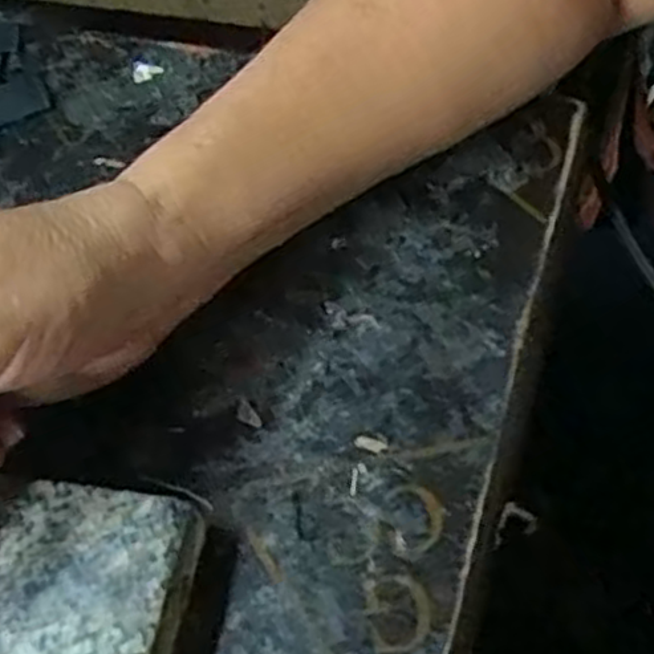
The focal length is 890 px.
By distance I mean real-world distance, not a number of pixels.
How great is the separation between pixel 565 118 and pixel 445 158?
5.1cm

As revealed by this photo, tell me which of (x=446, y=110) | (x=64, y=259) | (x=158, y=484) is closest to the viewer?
(x=64, y=259)

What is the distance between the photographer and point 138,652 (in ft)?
0.738

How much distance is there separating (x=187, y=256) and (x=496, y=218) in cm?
11.2

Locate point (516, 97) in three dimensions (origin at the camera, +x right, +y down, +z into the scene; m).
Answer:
(0.067, -0.081, 0.312)

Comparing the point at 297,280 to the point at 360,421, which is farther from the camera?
the point at 297,280

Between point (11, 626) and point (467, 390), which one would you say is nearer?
point (11, 626)

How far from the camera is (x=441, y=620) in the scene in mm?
238

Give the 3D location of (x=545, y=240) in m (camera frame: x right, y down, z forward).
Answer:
(0.073, -0.029, 0.299)

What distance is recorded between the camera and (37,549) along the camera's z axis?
24.2 cm

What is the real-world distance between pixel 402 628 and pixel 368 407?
0.206 feet

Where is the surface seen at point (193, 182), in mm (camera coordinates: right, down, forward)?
(-39, -42, 257)

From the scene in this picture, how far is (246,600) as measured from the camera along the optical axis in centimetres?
24.8

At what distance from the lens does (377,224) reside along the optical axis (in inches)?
12.23

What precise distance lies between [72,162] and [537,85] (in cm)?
18.2

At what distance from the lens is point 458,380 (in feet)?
0.898

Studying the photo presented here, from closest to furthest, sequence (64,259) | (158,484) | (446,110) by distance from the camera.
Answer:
(64,259), (158,484), (446,110)

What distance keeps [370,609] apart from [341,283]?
10.5 cm

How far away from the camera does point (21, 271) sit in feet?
0.732

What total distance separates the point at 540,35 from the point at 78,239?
171mm

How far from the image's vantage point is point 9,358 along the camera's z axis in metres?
0.220

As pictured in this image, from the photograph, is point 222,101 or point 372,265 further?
point 372,265

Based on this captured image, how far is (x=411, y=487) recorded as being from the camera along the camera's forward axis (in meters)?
0.258
